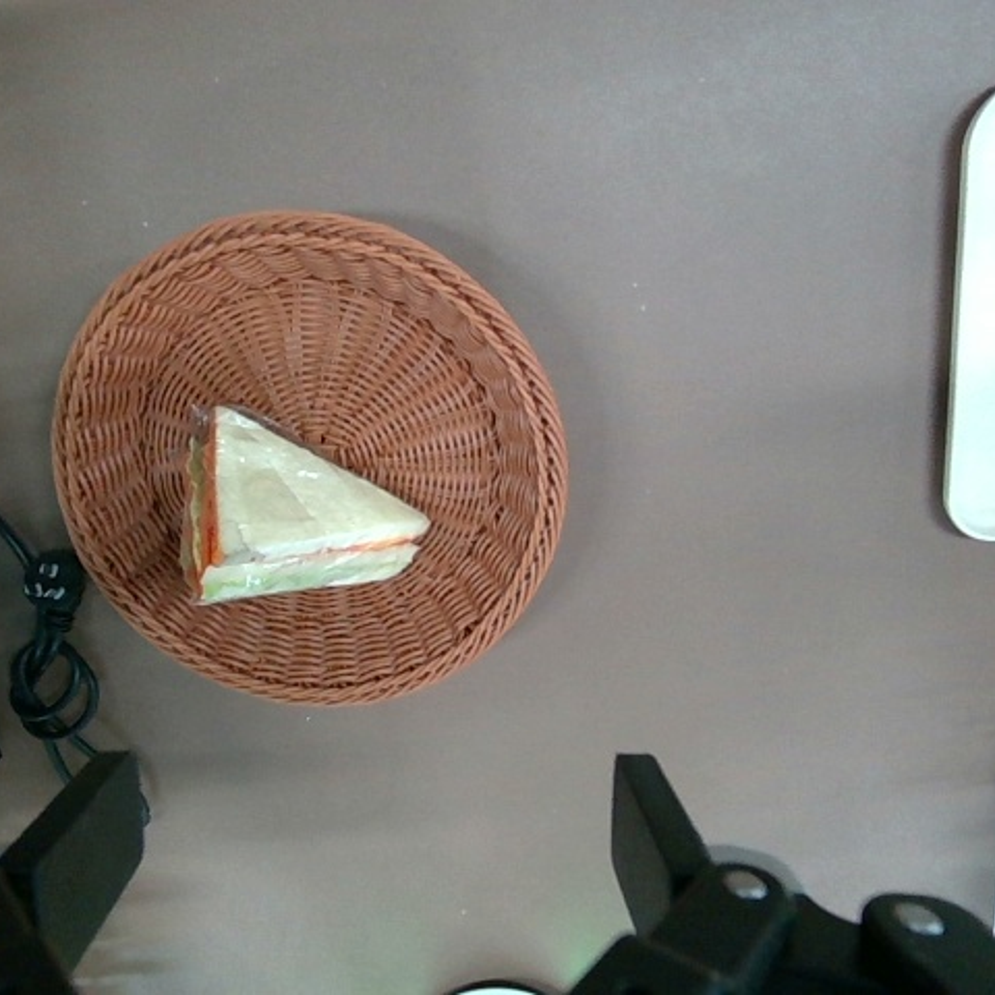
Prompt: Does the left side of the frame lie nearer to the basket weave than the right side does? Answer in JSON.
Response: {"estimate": "yes"}

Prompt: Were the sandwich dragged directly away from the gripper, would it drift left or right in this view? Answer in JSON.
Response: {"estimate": "left"}

